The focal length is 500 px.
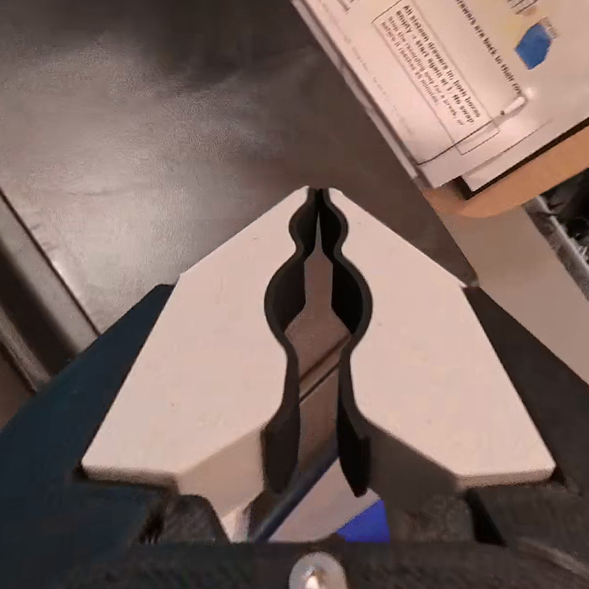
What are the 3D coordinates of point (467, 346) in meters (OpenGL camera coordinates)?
(0.029, -0.008, -0.082)

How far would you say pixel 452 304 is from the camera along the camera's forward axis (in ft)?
0.30

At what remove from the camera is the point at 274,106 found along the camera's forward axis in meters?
0.20

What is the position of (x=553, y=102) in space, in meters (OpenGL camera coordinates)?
(0.193, 0.144, -0.344)

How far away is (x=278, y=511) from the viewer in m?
0.17

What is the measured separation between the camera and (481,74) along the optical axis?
0.35 meters

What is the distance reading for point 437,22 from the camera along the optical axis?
35.1cm

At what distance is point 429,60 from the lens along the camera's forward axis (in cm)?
36.0

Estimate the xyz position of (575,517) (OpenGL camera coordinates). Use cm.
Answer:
(3.4, -2.6, -6.1)

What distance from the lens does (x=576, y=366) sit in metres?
0.57

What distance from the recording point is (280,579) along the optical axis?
54mm

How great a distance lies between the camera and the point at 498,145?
365 mm
